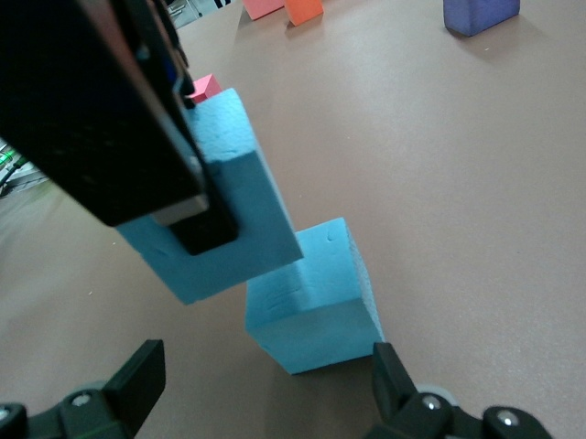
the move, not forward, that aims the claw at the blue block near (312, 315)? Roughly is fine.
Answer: right by 0.02 m / up by 0.01 m
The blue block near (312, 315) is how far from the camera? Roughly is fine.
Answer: around 0.18 m
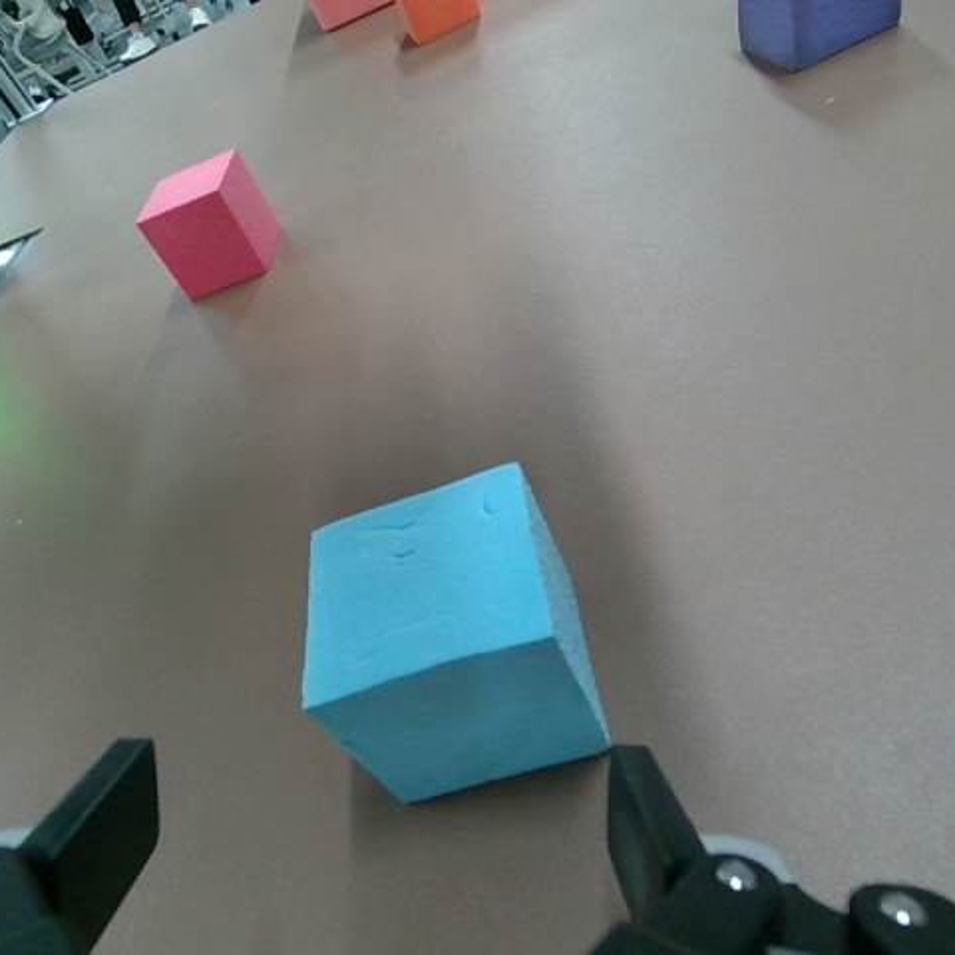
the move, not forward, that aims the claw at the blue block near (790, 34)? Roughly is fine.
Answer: right by 0.19 m / up by 0.26 m
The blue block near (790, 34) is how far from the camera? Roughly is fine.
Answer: around 0.39 m
